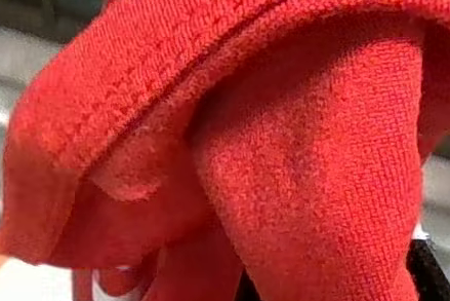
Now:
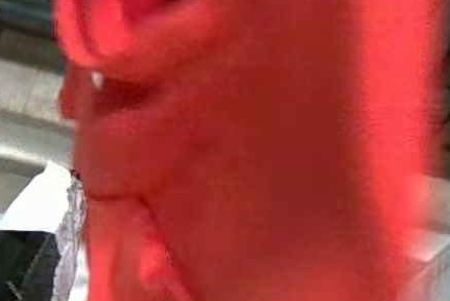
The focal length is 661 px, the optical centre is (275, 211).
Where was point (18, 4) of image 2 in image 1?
out of view
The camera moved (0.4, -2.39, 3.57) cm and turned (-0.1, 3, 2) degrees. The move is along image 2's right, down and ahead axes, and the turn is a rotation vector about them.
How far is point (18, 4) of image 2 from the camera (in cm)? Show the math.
Same point in image 1: out of view, so can't triangulate
Estimated depth ≈ 98.2 cm
